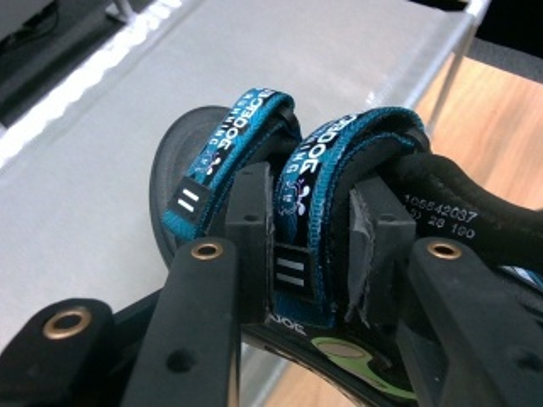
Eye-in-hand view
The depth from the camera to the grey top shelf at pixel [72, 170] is 0.280 m.
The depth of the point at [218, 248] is 0.080 m.
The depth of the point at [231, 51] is 0.315 m.
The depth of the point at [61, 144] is 0.291 m.
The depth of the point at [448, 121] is 0.474 m.
